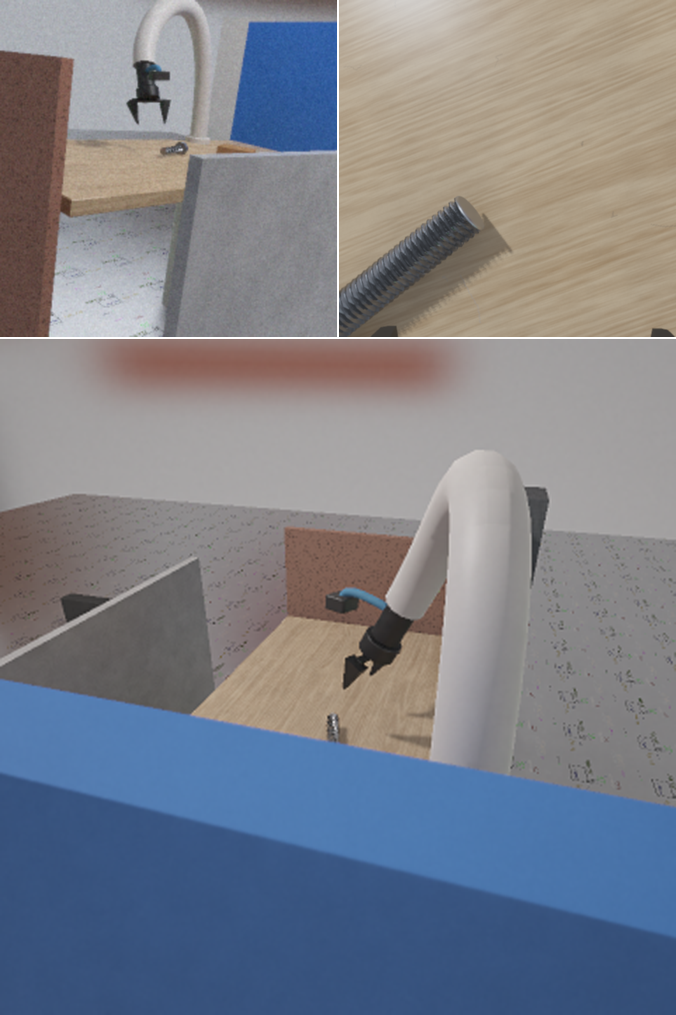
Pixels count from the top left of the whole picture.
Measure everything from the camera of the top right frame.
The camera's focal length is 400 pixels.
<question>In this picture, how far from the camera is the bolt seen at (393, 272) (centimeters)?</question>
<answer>17.8 centimeters.</answer>
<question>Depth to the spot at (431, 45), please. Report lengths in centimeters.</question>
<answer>20.5 centimeters.</answer>
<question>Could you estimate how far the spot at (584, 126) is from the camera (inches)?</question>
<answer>7.6 inches.</answer>
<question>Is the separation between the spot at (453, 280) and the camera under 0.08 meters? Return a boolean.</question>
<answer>False</answer>
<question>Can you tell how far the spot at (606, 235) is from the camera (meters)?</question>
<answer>0.191 meters.</answer>
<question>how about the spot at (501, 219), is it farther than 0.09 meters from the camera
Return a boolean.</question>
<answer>True</answer>
